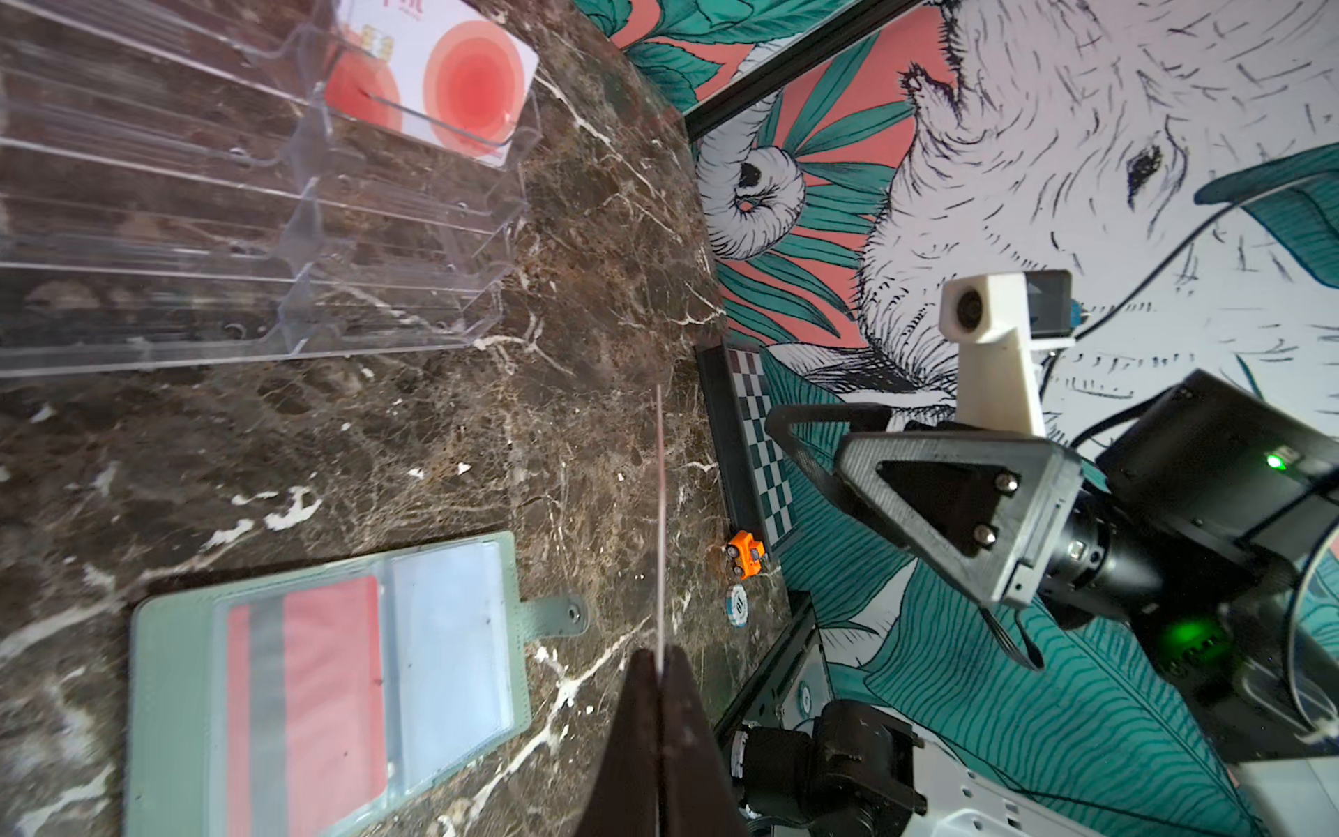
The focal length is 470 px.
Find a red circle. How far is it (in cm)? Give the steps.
Pixel: (476, 77)
Edge pixels: (424, 87), (523, 87)
Apparent size = 523 - 424 = 99 px
Actual size ≈ 4.9 cm
Distance from the camera = focal length * actual size / apparent size = 470 * 4.9 / 99 = 23.3 cm
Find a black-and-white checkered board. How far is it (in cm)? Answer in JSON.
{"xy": [746, 364], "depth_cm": 60.4}
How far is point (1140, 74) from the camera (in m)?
0.511
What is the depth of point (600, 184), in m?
0.473
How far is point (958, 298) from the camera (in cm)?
24.5
